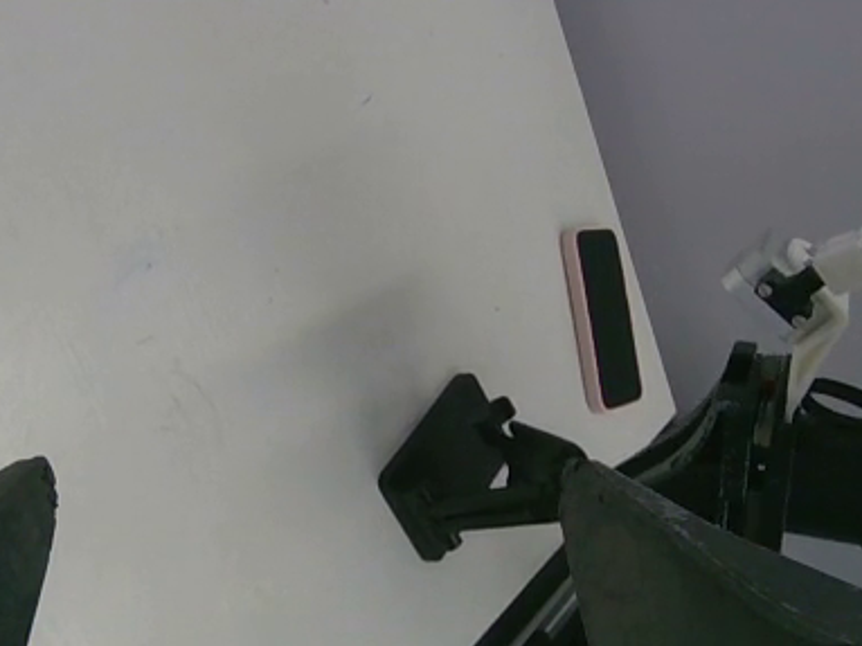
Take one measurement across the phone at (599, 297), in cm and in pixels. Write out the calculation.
Physical size ≈ 14.5 cm
Edges: (588, 227), (616, 405)
Size in pixels = √((616 − 588)² + (405 − 227)²) = 180 px
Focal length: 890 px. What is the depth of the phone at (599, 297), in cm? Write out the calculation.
Distance from the camera = focal length × physical size / size in pixels = 890 × 14.5 / 180 = 71.7 cm
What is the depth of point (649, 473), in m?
0.43
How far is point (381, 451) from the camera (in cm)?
52.7
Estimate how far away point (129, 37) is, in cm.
43.5
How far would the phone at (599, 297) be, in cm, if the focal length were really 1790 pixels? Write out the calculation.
Distance from the camera = focal length × physical size / size in pixels = 1790 × 14.5 / 180 = 144.2 cm
